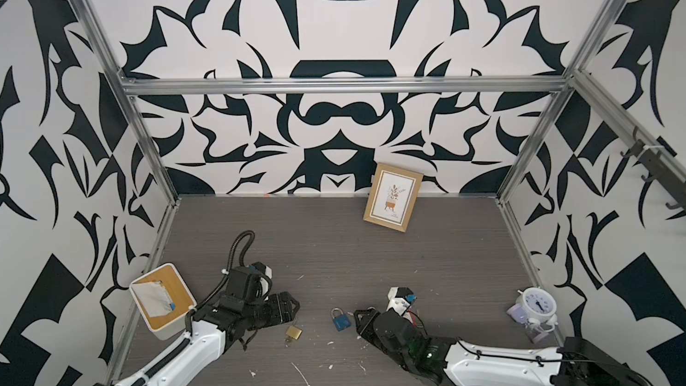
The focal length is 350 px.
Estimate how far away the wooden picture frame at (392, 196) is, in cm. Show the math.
Real size: about 18.7 cm
Edges: (383, 224), (400, 168)
Size in the image = sqrt((400 - 383)^2 + (224 - 168)^2) = 59 px
Depth = focal length * real size / size in the image = 350 * 18.7 / 59 = 110.9 cm
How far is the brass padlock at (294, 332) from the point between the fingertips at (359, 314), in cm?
18.4
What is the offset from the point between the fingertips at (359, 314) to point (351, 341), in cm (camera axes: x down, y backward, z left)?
8.1, -4.6, 1.4
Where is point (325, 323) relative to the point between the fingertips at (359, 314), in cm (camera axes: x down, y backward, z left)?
4.0, -7.1, 8.1
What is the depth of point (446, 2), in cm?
81.5
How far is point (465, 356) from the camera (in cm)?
58.3
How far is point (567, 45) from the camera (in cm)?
89.6
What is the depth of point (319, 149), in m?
1.13
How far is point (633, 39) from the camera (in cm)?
78.2
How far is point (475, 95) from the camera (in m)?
1.01
